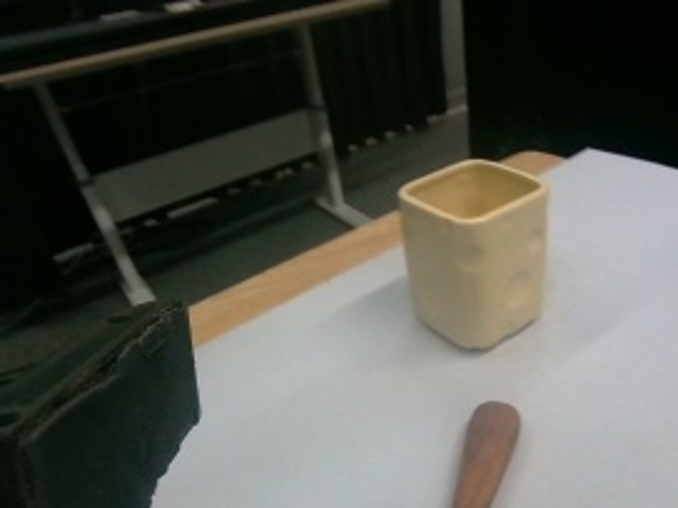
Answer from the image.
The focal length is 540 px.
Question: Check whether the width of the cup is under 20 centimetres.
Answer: Yes.

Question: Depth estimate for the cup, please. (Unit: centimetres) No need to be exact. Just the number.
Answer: 37

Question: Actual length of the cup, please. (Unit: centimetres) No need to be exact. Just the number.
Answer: 14

